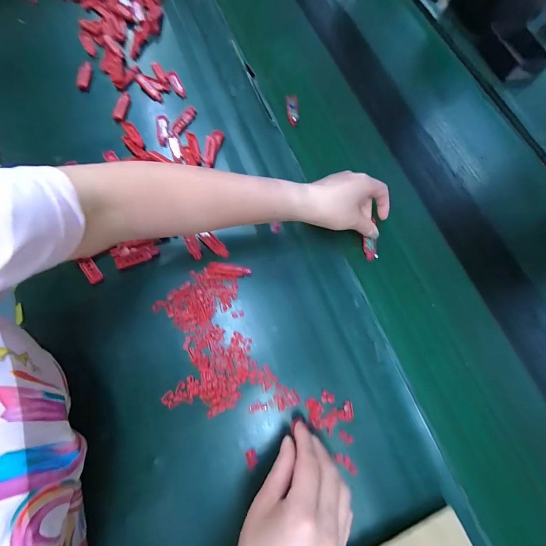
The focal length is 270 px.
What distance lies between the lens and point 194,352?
327mm

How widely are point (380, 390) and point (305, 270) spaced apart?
0.184m

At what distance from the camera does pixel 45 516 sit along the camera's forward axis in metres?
0.181

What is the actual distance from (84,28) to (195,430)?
0.680 m

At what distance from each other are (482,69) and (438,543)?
2.939ft

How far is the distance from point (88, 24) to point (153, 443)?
0.679 m

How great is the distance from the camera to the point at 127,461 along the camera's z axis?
29.4cm

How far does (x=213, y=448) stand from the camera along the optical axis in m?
0.314

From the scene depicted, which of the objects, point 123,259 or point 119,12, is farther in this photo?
point 119,12

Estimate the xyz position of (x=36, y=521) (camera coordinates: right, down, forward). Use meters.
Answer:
(-0.150, 0.157, 0.173)

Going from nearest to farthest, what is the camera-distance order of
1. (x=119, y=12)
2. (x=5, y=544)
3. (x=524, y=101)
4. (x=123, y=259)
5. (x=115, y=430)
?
(x=5, y=544) → (x=115, y=430) → (x=123, y=259) → (x=119, y=12) → (x=524, y=101)

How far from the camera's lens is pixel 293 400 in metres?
0.312

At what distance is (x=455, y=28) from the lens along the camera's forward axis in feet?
1.885

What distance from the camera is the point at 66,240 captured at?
22.0cm

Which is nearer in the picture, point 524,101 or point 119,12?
point 119,12

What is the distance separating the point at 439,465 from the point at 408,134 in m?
0.982

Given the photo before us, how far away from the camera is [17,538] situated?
0.161 meters

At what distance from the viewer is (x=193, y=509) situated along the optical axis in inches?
11.43

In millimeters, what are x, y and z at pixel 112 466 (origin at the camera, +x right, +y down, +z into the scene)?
(-169, 204, 289)

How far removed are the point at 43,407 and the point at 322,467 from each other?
0.225 metres

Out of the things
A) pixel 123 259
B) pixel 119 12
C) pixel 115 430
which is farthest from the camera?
pixel 119 12

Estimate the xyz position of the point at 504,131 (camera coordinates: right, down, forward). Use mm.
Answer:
(678, -414, 804)

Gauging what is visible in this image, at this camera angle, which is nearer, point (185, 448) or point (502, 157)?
point (185, 448)
